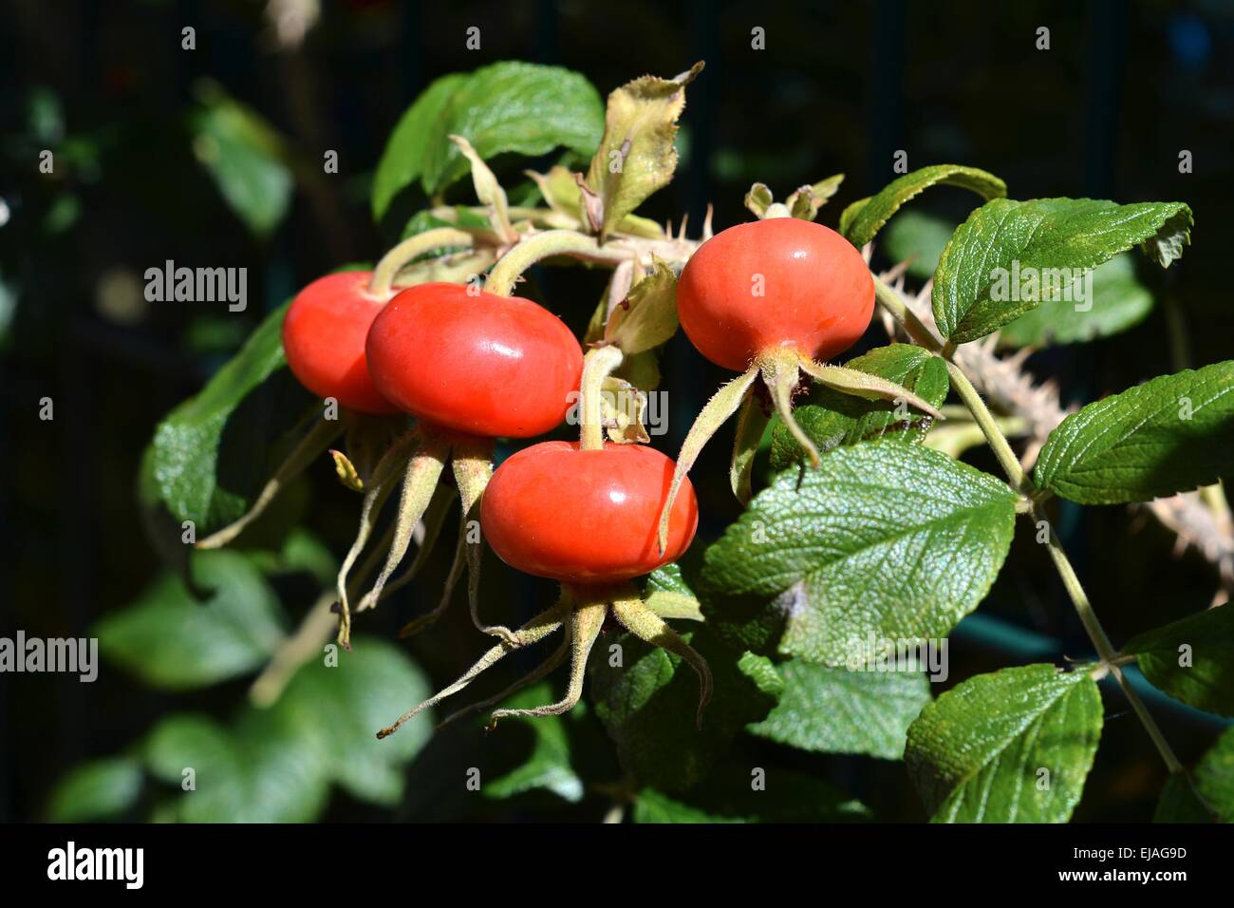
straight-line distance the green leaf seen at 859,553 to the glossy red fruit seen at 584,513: 0.03 m
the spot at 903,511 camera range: 0.23 m
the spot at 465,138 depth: 0.31 m
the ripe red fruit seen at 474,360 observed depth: 0.24 m
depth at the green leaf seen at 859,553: 0.23 m
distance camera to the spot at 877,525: 0.23 m
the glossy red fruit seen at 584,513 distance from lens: 0.23 m
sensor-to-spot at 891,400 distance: 0.23 m
